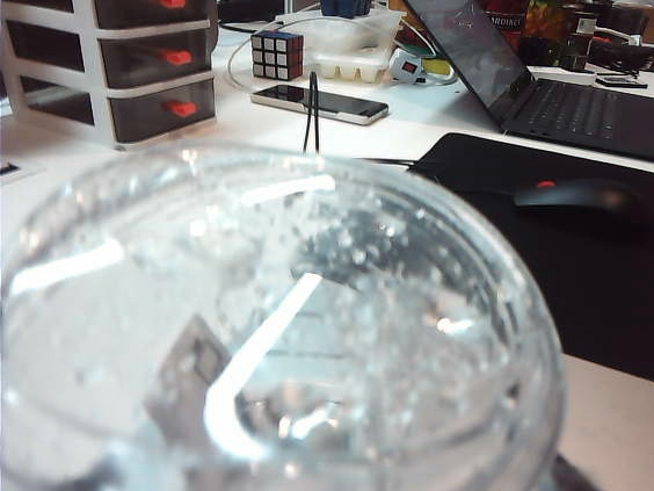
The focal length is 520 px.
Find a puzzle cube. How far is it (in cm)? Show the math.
Position in the image: (276, 50)
Opposite edges: (253, 55), (302, 55)
Size in the image = 302 - 253 = 49 px
Physical size ≈ 7.0 cm
Depth = focal length × physical size / size in the image = 520 × 7.0 / 49 = 74.3 cm
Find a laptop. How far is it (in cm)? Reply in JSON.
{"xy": [594, 117], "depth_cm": 68.4}
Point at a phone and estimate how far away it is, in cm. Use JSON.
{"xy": [336, 106], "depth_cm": 64.5}
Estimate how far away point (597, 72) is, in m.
0.991
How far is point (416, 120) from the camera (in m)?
0.654
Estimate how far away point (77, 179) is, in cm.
42.3
